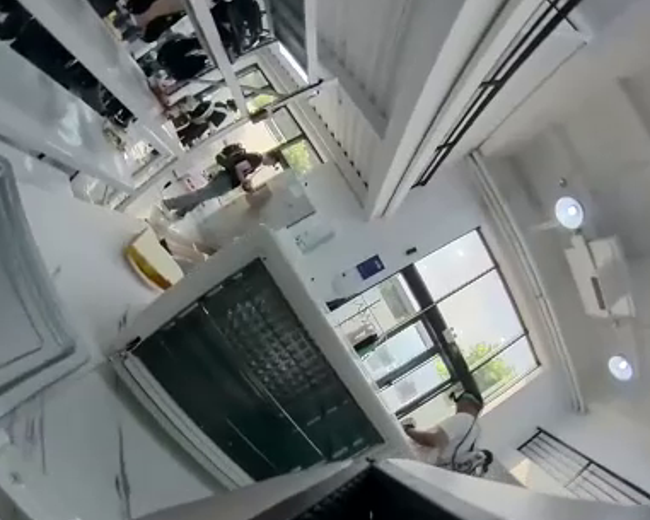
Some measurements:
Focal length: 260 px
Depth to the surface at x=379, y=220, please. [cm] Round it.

approx. 468 cm

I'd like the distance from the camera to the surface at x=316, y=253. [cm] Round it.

approx. 456 cm

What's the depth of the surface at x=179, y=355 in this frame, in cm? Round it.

approx. 31 cm

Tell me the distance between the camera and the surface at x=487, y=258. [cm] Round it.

approx. 468 cm

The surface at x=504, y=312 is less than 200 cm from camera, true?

no

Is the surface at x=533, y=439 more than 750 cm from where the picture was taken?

no

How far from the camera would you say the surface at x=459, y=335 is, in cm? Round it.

approx. 439 cm

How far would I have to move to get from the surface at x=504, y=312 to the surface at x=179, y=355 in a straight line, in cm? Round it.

approx. 569 cm

